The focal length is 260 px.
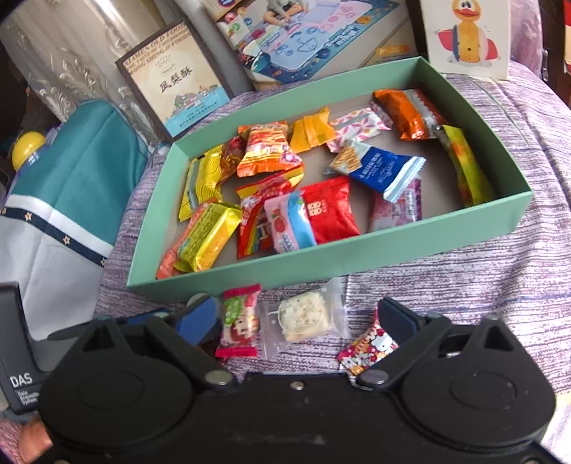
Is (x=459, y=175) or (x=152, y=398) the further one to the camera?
(x=459, y=175)

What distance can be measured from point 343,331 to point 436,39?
1.324ft

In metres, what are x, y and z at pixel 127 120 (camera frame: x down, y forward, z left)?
(-0.260, 0.476, 0.383)

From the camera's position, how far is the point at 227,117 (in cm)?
33.6

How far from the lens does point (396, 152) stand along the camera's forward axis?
261 millimetres

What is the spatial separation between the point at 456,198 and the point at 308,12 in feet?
1.174

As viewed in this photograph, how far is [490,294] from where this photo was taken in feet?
0.538

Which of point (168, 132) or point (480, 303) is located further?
point (168, 132)

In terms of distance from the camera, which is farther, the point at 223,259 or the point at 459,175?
the point at 223,259

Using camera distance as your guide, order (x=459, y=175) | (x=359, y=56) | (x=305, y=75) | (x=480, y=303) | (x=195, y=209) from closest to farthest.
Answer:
1. (x=480, y=303)
2. (x=459, y=175)
3. (x=195, y=209)
4. (x=359, y=56)
5. (x=305, y=75)

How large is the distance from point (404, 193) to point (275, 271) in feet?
0.436

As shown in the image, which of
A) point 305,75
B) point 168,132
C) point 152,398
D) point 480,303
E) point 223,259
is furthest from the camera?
point 168,132

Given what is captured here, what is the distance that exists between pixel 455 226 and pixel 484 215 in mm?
24

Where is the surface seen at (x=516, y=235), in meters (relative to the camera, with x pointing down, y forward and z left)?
(0.000, 0.173, -0.194)

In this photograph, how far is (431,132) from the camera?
24.1 centimetres

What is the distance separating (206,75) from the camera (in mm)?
429

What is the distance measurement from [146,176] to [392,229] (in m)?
0.438

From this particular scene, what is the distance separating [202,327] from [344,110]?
30.9 centimetres

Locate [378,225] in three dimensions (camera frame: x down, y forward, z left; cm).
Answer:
(-0.8, 22.1, -7.1)

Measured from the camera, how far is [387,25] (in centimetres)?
31.0

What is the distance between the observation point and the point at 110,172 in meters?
0.436

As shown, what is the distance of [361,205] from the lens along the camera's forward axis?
0.803 feet

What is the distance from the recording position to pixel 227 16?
319 mm
